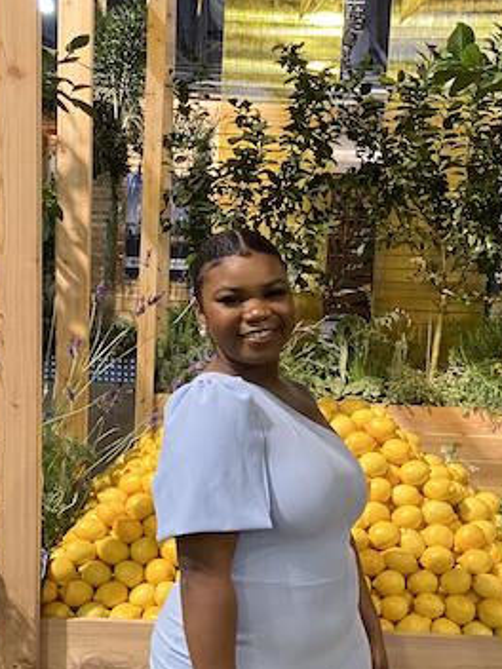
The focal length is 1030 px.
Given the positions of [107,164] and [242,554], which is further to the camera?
[107,164]

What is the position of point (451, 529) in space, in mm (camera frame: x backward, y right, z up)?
(-2242, 442, -429)

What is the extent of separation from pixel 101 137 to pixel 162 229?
1.41 metres

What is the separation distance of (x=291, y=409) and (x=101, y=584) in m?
0.73

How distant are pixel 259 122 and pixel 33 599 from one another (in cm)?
532

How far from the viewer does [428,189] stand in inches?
242

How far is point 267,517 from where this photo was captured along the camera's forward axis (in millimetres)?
1477

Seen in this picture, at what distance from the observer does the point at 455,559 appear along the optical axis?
7.20 ft

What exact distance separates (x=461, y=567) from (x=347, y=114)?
4822 mm

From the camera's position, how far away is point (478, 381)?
17.8ft

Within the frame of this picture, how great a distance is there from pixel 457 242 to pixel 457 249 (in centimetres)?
14

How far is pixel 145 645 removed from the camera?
2.01 meters

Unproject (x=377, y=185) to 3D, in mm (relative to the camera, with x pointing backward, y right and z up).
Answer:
(-6331, 761, 892)

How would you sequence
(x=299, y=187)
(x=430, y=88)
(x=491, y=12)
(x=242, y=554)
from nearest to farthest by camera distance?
(x=242, y=554), (x=430, y=88), (x=299, y=187), (x=491, y=12)

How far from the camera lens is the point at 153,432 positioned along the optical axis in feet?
10.1

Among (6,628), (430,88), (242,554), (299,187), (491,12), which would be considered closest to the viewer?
(242,554)

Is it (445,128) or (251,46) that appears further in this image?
(251,46)

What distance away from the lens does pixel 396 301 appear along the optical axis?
7.97m

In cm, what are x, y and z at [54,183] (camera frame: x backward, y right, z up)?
(-333, -63, 48)

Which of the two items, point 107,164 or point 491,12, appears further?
point 491,12

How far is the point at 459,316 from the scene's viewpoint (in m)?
7.18

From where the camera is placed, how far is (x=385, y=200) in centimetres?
627

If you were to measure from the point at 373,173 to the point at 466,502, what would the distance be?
419 cm
